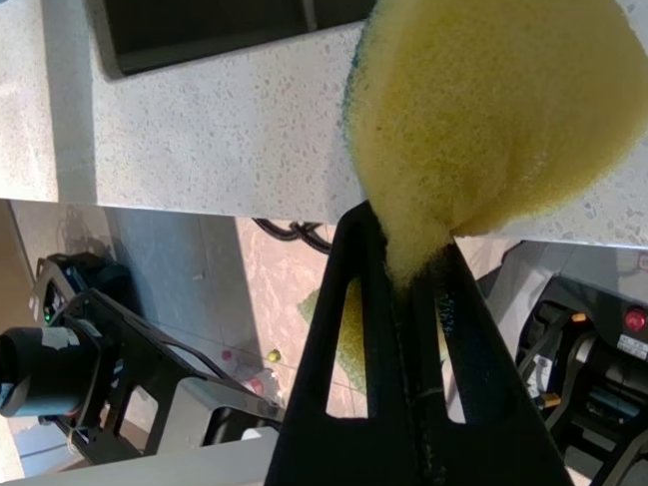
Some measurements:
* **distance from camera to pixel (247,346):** 212.8 cm
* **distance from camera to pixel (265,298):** 198.6 cm
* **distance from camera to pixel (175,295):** 239.0 cm
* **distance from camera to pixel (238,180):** 41.0 cm
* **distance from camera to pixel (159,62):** 52.8 cm
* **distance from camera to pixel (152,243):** 242.0 cm
